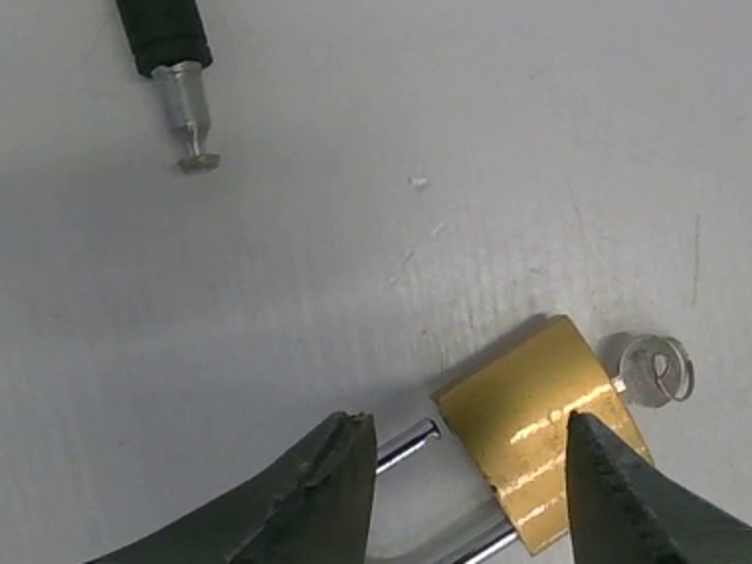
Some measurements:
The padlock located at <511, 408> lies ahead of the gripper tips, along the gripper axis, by 2.4cm.
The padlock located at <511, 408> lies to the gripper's right.
